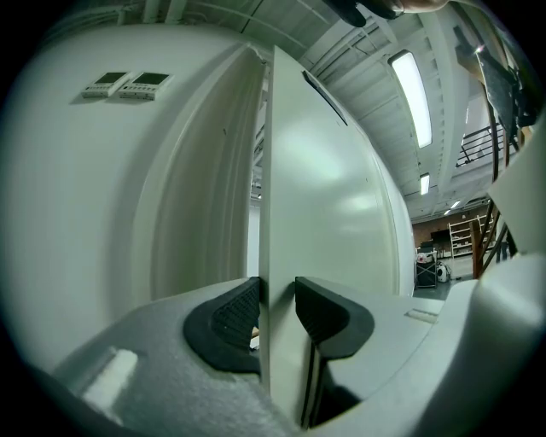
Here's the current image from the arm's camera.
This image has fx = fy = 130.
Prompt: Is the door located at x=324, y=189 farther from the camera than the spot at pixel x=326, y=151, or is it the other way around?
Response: the spot at pixel x=326, y=151

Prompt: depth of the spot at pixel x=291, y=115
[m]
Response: 0.161 m

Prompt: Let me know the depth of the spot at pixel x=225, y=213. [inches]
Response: 5.7 in

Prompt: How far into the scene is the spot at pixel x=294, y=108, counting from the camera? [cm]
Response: 17.6 cm

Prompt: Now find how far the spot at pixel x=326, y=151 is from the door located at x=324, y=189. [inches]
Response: 3.5 in

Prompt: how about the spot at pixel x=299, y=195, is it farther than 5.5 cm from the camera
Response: yep

